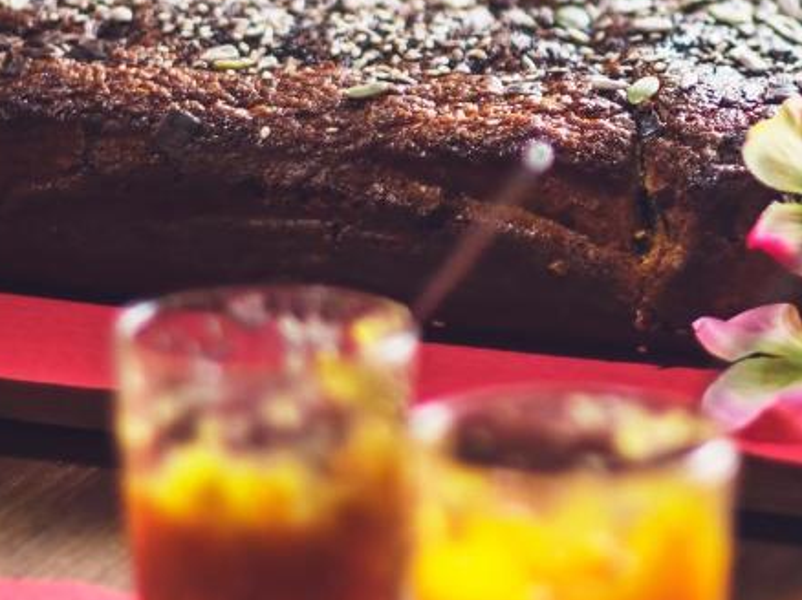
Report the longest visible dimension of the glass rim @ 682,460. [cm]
About 5.5 cm, I think.
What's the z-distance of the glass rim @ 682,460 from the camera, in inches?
Roughly 24.8 in.
